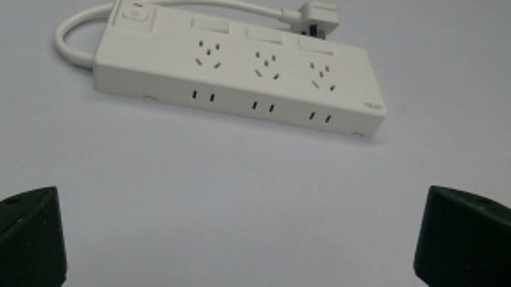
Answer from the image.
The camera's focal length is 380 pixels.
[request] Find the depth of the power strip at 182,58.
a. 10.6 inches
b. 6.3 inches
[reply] a.
